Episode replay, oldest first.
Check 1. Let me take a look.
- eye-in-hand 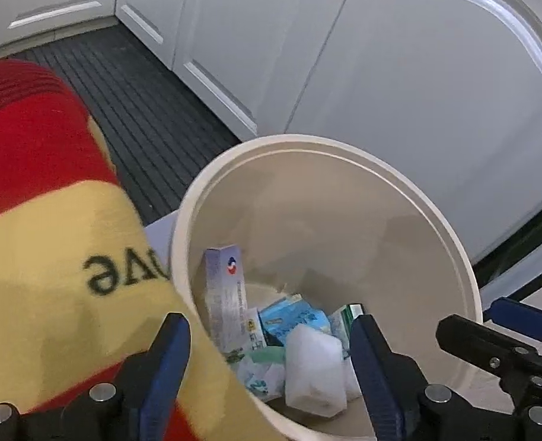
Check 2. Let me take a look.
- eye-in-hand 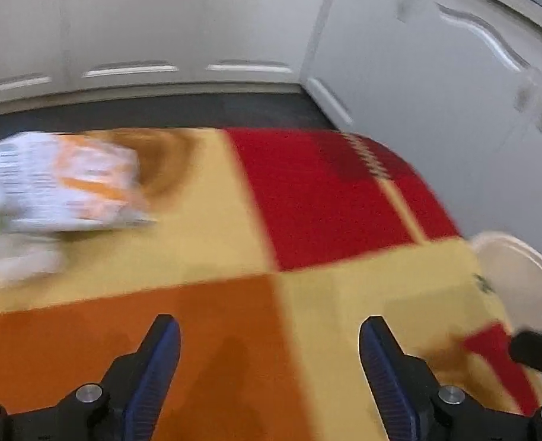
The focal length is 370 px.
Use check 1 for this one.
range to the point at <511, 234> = 469 mm
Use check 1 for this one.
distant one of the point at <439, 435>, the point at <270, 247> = The point at <270, 247>
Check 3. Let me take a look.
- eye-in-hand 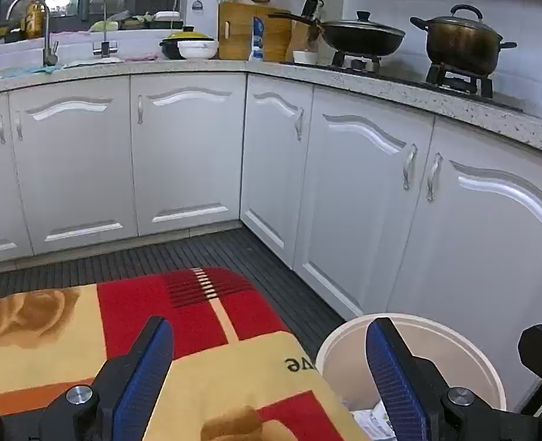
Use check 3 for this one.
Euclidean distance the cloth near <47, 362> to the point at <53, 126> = 1080 mm
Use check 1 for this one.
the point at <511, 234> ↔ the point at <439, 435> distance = 526 mm
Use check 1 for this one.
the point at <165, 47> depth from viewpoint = 943 mm
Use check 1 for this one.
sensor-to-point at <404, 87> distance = 514 mm
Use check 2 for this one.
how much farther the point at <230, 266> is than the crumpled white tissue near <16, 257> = 57 mm
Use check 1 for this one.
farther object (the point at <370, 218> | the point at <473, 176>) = The point at <473, 176>
